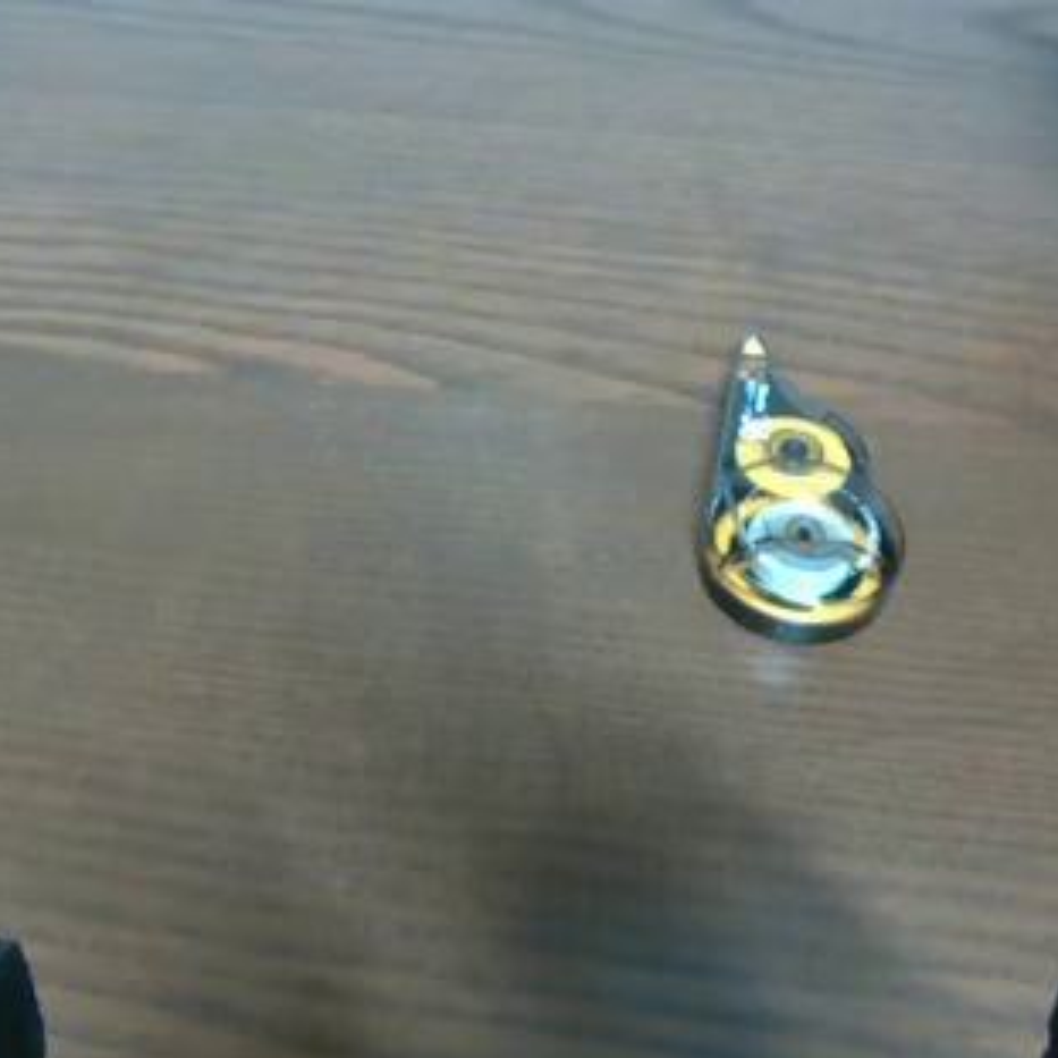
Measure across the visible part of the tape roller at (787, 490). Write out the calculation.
Physical size: about 4.4 cm
Endpoints: (714, 476), (894, 512)
Size in the image = sqrt((894 - 714)^2 + (512 - 476)^2) = 184 px
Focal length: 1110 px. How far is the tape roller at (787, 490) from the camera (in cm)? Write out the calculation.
Distance = focal length * physical size / size in the image = 1110 * 4.4 / 184 = 26.5 cm
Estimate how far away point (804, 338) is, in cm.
32.1
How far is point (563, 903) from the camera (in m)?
0.215
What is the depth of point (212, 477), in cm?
28.0
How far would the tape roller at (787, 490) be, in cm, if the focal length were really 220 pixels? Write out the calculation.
Distance = focal length * physical size / size in the image = 220 * 4.4 / 184 = 5.3 cm
